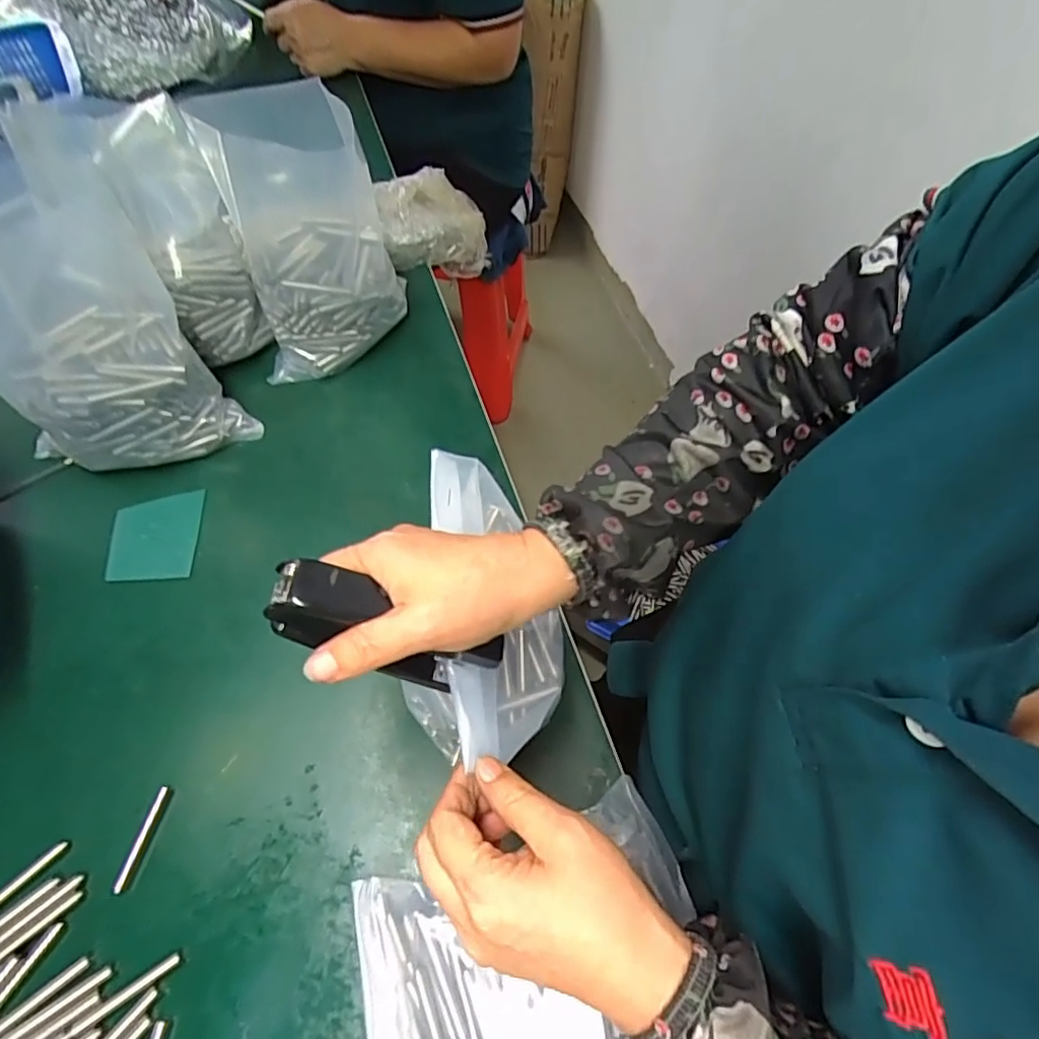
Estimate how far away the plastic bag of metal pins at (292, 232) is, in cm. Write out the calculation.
Endpoints: (247, 88), (341, 372)
Physical span ≈ 27.0 cm
Span in pixels = √((341 − 247)² + (372 − 88)²) = 299 px
Focal length ≈ 580 px
Depth = focal length × physical span ÷ span in pixels = 580 × 27.0 ÷ 299 = 52.4 cm
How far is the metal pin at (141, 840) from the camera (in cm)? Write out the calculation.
Endpoints: (167, 785), (116, 895)
Physical span ≈ 7.6 cm
Span in pixels = √((167 − 116)² + (895 − 785)²) = 121 px
Depth = focal length × physical span ÷ span in pixels = 580 × 7.6 ÷ 121 = 36.4 cm
